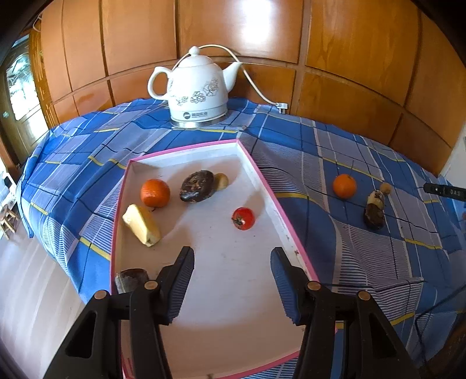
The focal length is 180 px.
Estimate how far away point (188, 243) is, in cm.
19.4
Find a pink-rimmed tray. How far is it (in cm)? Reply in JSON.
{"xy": [232, 328], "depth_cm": 13.6}
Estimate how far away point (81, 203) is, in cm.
21.2
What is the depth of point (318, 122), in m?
0.485
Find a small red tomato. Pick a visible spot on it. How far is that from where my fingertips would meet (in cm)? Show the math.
Where the fingertips would meet: at (230, 249), depth ≈ 13.1 cm
Small red tomato: at (243, 219), depth ≈ 19.1 cm
Forward = object depth - fingertip depth = 19.1 - 13.1 = 6.0 cm
Right of the fingertips ≈ 1.3 cm
Down from the fingertips ≈ -1.8 cm
Straight-line distance = √(forward² + right² + down²) = √(6.0² + 1.3² + (-1.8)²) = 6.4 cm
